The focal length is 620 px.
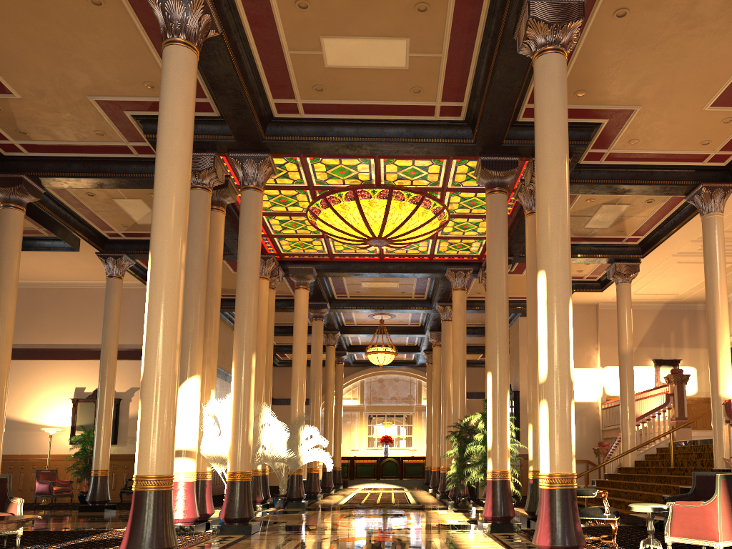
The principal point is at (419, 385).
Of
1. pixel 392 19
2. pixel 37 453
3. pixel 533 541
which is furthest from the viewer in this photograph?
pixel 37 453

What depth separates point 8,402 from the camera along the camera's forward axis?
57.5 feet

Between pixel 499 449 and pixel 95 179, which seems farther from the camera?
pixel 95 179

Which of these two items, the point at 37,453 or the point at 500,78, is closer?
the point at 500,78

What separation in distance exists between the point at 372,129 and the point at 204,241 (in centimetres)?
312

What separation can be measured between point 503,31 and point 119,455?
15075 millimetres

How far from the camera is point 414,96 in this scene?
8837 mm

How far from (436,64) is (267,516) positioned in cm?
857

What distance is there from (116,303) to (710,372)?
41.7 feet

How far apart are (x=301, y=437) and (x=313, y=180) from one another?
19.6 ft

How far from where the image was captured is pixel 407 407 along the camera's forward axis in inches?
1236

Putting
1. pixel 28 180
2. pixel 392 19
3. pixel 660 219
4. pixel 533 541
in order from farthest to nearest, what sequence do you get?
pixel 660 219 > pixel 28 180 > pixel 392 19 > pixel 533 541

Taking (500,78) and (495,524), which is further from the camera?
(495,524)

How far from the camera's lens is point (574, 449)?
6123mm

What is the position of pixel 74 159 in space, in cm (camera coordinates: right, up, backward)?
(-581, 382, -1051)

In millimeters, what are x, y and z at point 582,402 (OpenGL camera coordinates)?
(5551, -580, -20504)

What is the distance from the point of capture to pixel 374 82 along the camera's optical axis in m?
8.51

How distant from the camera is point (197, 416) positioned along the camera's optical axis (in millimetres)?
9475

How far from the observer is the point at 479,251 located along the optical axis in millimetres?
15193

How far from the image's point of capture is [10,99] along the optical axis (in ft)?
29.1

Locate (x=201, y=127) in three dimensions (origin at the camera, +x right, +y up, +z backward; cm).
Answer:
(-329, 389, -940)

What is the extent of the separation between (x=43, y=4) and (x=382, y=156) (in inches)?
198

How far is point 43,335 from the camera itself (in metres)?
17.8
